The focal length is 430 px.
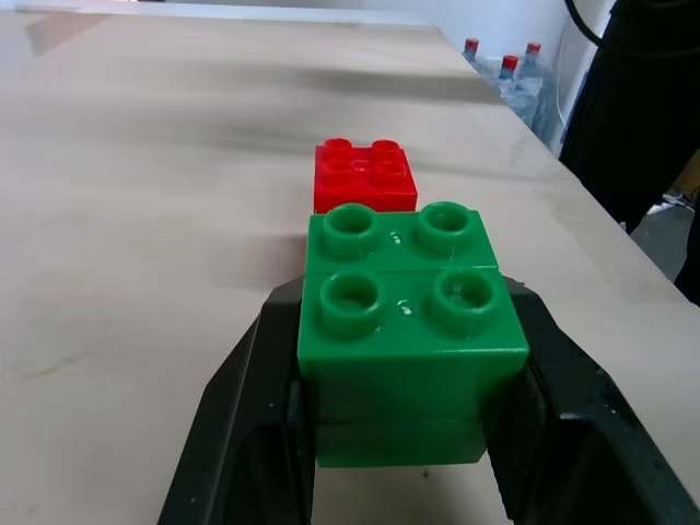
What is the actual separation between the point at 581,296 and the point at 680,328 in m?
0.031

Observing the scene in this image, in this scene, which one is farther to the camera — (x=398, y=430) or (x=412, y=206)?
(x=412, y=206)

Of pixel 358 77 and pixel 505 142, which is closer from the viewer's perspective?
pixel 505 142

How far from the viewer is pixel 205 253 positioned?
0.501 ft

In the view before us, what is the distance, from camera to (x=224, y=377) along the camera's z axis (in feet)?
0.215

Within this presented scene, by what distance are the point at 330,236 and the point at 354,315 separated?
0.018m

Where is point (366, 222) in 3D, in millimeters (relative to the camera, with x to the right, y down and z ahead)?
(3, -7, 80)

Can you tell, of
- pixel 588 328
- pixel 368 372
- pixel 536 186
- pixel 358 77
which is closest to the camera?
pixel 368 372

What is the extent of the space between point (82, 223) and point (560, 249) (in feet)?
0.603

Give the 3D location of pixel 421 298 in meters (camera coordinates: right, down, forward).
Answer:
(0.011, 0.006, 0.069)

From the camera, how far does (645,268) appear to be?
6.43 inches

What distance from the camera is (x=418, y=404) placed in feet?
0.227

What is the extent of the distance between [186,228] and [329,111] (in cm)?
13.6

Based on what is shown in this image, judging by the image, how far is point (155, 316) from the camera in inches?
5.07

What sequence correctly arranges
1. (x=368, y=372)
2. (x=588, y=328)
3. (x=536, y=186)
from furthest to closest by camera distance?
(x=536, y=186) → (x=588, y=328) → (x=368, y=372)

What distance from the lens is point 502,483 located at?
7.2 centimetres

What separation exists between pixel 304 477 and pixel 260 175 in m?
0.153

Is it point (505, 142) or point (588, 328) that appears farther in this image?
point (505, 142)

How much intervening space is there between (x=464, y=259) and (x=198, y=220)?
12.2 cm

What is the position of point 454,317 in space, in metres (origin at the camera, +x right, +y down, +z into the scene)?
(0.015, 0.008, 0.063)

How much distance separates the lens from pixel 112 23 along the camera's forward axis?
1.316 ft

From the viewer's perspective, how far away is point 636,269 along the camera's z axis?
16.3 cm

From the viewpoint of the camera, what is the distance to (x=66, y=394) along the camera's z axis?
4.26 inches
